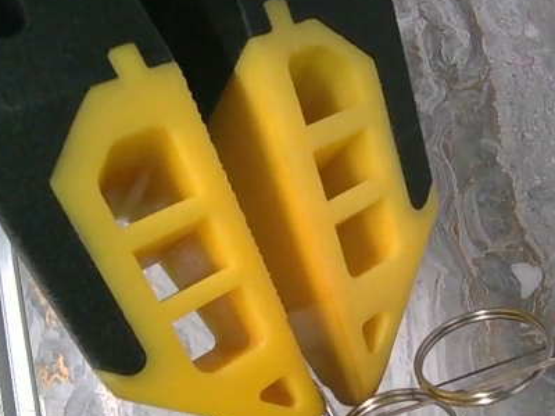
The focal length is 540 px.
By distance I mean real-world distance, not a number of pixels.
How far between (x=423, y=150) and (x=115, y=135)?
0.160ft

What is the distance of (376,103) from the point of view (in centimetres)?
8.4

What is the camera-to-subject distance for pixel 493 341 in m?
0.299

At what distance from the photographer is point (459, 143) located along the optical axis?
0.347 metres

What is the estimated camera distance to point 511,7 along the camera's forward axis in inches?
15.07

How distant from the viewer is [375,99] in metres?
0.084

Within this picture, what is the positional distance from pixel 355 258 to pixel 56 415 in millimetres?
274

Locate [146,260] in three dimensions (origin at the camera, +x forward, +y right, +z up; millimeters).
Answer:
(76, -18, -7)

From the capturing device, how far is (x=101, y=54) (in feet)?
0.219

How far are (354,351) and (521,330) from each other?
258 millimetres

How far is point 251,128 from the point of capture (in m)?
0.081

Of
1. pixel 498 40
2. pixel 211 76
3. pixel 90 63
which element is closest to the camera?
pixel 90 63

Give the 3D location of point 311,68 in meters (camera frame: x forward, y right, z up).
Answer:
(0.082, 0.005, 0.020)

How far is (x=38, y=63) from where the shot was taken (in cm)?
6.4

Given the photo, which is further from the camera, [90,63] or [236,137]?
[236,137]

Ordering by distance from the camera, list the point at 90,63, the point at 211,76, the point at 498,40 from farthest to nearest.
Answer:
the point at 498,40 → the point at 211,76 → the point at 90,63

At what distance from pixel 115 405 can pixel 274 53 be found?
278mm

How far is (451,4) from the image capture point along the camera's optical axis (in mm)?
387

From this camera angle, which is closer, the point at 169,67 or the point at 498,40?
the point at 169,67

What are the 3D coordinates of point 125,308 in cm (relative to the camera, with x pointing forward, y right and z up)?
(6.8, -1.9, -1.2)

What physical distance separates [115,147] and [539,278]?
0.999 feet

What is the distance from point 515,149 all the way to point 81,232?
1.089ft

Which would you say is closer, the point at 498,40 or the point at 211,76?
the point at 211,76
